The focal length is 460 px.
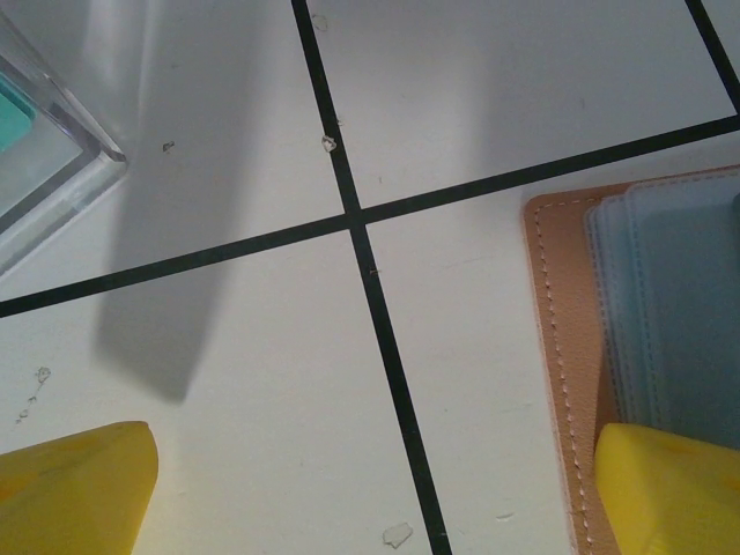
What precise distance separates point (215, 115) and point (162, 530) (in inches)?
3.88

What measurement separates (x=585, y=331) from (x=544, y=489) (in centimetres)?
3.5

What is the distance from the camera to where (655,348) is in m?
0.09

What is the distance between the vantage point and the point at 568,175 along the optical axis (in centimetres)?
11.0

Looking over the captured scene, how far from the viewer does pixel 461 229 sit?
10.8cm

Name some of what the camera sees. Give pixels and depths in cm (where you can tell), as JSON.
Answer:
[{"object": "clear box", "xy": [52, 174]}, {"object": "card holder", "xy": [561, 347], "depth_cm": 9.9}]

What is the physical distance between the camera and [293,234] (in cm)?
11.0

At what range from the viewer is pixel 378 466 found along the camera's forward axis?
0.10m

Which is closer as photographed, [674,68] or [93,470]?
[93,470]

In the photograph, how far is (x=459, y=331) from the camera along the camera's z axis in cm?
10.4

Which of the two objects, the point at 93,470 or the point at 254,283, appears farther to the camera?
the point at 254,283

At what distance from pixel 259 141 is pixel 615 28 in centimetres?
9.7

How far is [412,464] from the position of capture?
99 mm

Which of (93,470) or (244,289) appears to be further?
(244,289)

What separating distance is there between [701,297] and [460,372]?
52 mm

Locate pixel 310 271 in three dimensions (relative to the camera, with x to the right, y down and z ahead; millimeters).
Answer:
(-13, -2, 108)

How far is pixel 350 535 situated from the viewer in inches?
3.79

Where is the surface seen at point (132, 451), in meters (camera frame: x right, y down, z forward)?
(-0.045, 0.033, 0.086)
